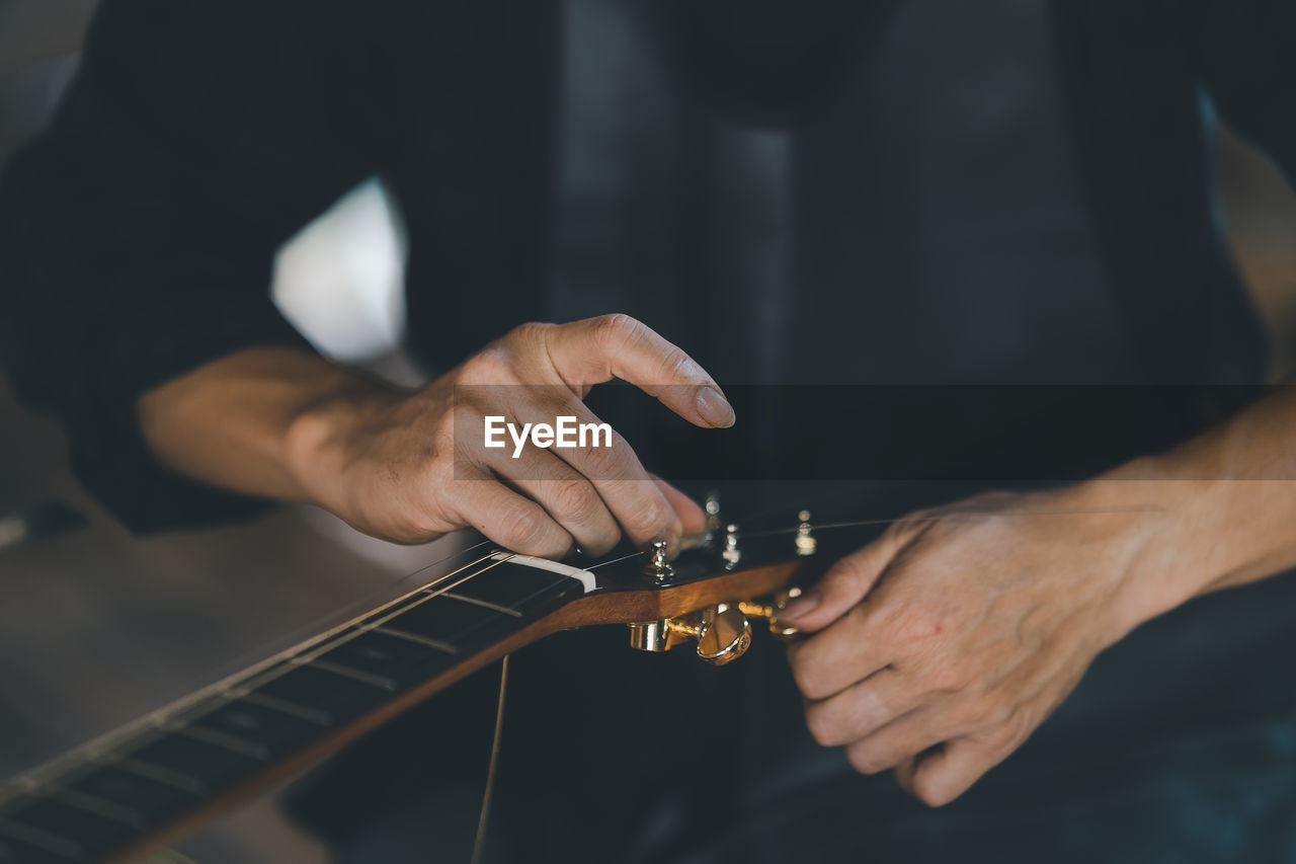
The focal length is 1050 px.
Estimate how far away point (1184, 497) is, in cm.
44.9
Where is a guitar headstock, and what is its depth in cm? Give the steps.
Pixel: (707, 587)
Opposite edges: (574, 611), (831, 559)
Size in the image = √((831 - 574)² + (611 - 559)²) = 262 px
Real size ≈ 9.5 cm
Depth = focal length × real size / size in the image = 1050 × 9.5 / 262 = 38.1 cm
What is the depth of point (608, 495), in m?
0.365
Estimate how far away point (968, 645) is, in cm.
42.9
